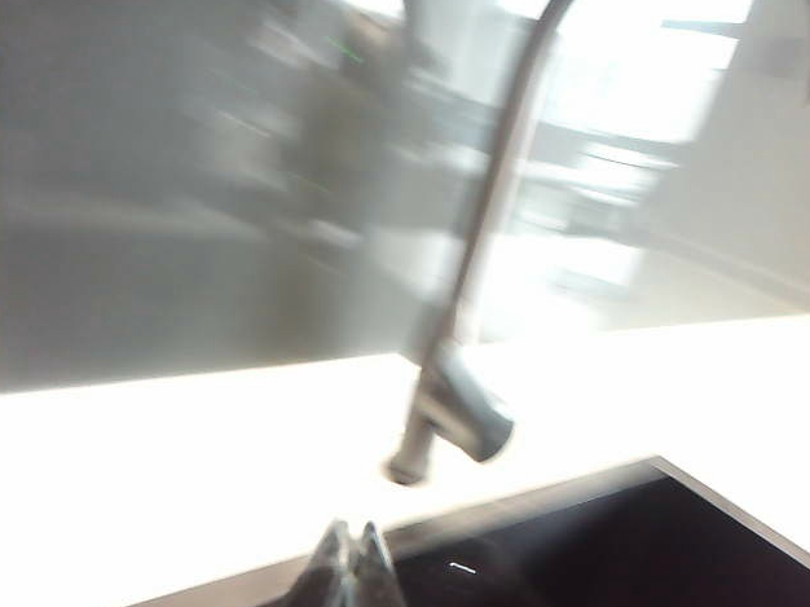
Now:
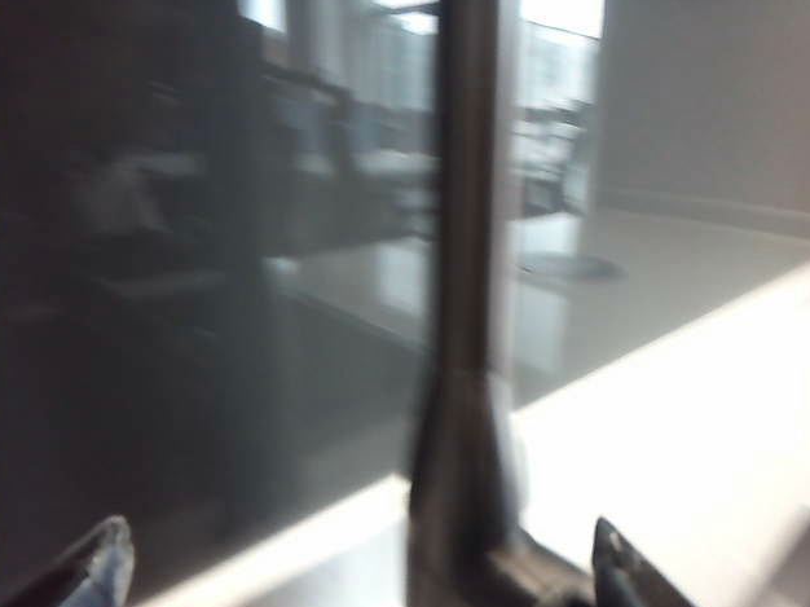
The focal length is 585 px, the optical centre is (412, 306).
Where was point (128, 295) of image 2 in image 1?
[302, 240]
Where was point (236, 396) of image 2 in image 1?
[332, 297]
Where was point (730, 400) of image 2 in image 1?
[630, 391]
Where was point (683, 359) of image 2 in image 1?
[597, 352]
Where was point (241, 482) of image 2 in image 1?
[325, 340]
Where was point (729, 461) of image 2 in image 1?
[606, 419]
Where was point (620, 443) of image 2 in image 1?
[538, 391]
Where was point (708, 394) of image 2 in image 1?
[613, 381]
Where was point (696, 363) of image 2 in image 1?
[606, 357]
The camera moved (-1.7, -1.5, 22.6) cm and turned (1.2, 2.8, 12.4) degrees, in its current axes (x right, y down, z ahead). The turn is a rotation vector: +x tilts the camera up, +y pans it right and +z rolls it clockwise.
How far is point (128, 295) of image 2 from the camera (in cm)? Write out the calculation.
In image 1: (302, 240)
Lens distortion: small
With the camera's turn undone = (302, 240) rotated by (-1.2, -2.8, -12.4) degrees = (262, 280)
Parallax in x = 262 - 128 = 134 px
Pixels from centre = 262 - 412 = -150 px
Depth = (focal length · move right - pixels from centre · move ahead) / parallax = (585 · (-1.7) - (-150) · 22.6) / 134 = (-994.5 - (-3390)) / 134 = 2395.5 / 134 = 17.9 cm
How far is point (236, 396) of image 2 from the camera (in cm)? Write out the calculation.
In image 1: (332, 297)
Lens distortion: small
With the camera's turn undone = (332, 297) rotated by (-1.2, -2.8, -12.4) degrees = (304, 330)
Parallax in x = 304 - 236 = 68 px
Pixels from centre = 304 - 412 = -108 px
Depth = (focal length · move right - pixels from centre · move ahead) / parallax = (585 · (-1.7) - (-108) · 22.6) / 68 = (-994.5 - (-2440.8)) / 68 = 1446.3 / 68 = 21.3 cm
